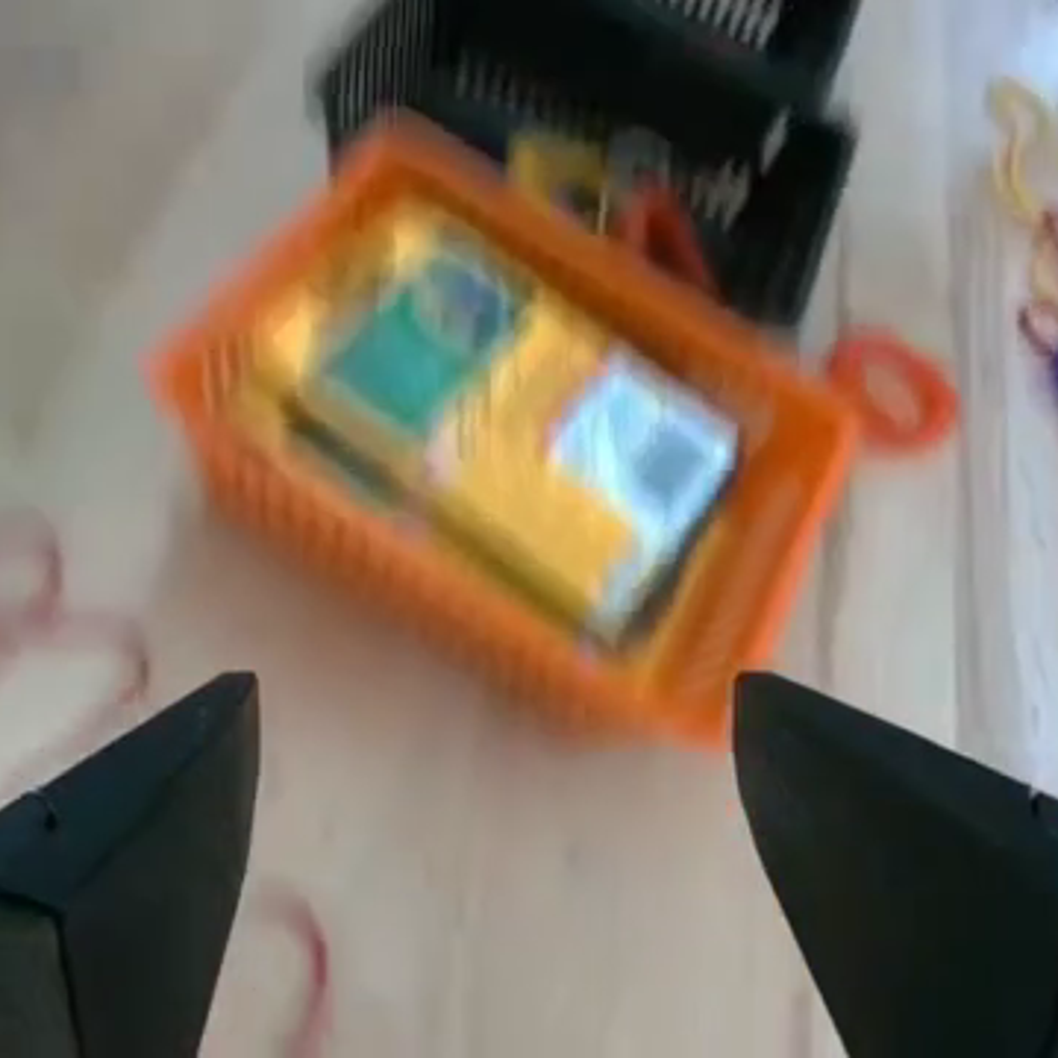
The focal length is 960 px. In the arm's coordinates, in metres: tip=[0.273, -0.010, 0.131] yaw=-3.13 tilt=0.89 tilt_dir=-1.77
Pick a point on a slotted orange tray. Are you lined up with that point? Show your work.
Slotted orange tray: pixel (648, 692)
Spot straight below the gripper: (309, 895)
Error right in the picture ≈ 0.072 m
Error up in the picture ≈ 0.041 m
Picture right, in the arm's axes = (cos(yaw), sin(yaw)) = (cos(-3.13), sin(-3.13)) = (-1.000, -0.012)
Picture up, in the arm's axes = (-sin(yaw), cos(yaw)) = (0.012, -1.000)
Move = error right · picture right + error up · picture up = 0.072 · (-1.000, -0.012) + 0.041 · (0.012, -1.000) = (-0.072, -0.042) m
Target = tip + move = (0.273, -0.010) + (-0.072, -0.042) = (0.201, -0.052) m
Distance to move = √((-0.072)² + (-0.042)²) = 0.083 m
Lined up (within 0.02 m)? 0.083 ≥ 0.02, so no
